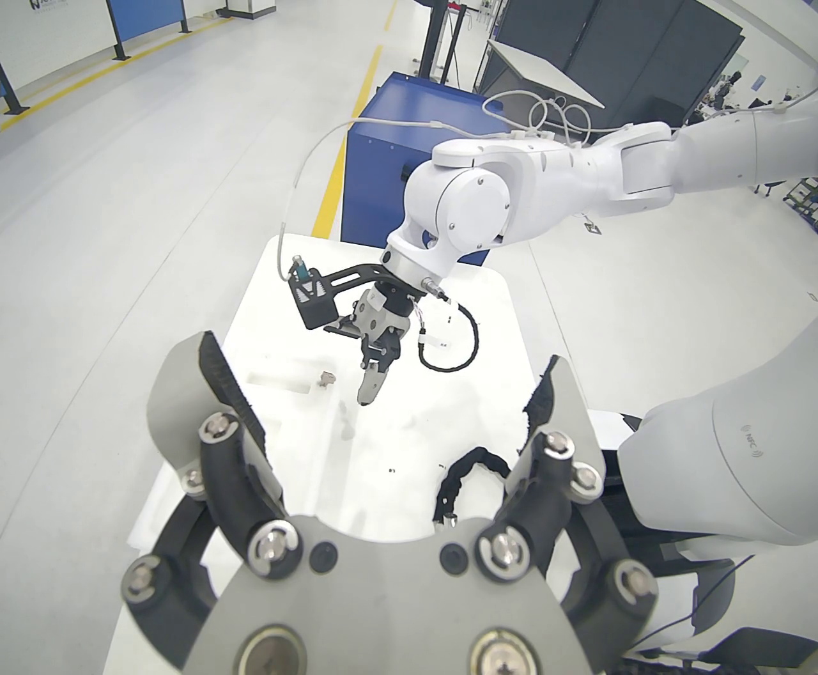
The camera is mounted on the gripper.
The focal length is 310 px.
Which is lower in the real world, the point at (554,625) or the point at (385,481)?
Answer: point at (385,481)
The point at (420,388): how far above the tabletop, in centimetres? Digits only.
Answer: 0.0
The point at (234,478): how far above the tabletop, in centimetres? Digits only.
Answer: 39.4
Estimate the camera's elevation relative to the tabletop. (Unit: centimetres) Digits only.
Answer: 47.6
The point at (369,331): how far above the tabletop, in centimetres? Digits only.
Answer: 19.6
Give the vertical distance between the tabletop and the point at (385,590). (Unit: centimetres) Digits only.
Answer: 40.6
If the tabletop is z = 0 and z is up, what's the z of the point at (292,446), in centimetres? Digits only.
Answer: 2.4
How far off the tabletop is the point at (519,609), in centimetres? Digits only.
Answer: 41.1
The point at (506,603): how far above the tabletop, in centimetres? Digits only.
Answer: 41.0
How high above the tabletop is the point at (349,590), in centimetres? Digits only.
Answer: 40.5
